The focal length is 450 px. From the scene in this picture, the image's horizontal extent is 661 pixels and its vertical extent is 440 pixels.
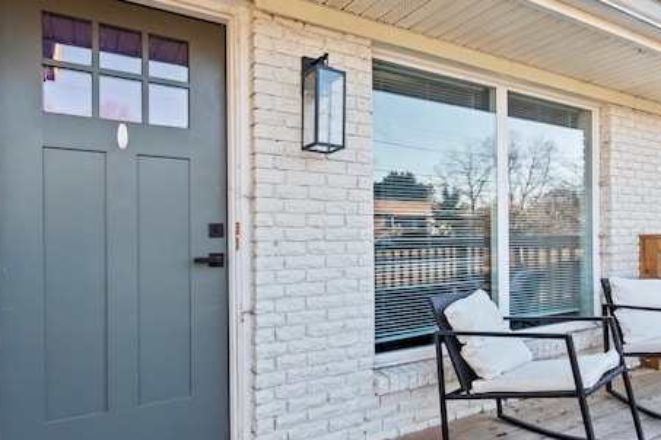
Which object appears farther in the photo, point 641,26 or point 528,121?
point 528,121

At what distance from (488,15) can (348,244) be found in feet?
4.64

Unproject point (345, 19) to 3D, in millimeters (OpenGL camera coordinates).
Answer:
(76, 1054, -2372)

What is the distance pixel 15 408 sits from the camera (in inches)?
69.2

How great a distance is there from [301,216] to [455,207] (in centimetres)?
119

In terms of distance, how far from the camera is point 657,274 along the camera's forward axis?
3.74 metres

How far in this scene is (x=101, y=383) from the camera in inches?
75.2

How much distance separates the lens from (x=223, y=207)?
7.12 ft

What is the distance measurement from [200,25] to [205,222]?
36.7 inches

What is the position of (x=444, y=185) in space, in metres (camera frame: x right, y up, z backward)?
(0.72, 0.22, -2.89)

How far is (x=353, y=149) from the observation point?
2.42m

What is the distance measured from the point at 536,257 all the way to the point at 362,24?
2063 millimetres

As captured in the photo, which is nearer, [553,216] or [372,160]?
[372,160]

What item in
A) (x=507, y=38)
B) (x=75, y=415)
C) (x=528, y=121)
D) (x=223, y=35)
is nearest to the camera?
(x=75, y=415)

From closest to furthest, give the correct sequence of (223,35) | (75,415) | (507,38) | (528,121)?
(75,415), (223,35), (507,38), (528,121)

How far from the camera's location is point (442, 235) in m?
2.86

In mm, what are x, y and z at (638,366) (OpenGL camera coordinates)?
(2568, -1223, -3794)

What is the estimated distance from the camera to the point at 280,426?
7.05 ft

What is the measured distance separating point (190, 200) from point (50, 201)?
0.55m

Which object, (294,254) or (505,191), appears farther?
(505,191)

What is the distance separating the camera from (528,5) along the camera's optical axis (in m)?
2.19

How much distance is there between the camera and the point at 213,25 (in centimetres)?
217

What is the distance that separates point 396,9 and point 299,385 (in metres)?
1.96
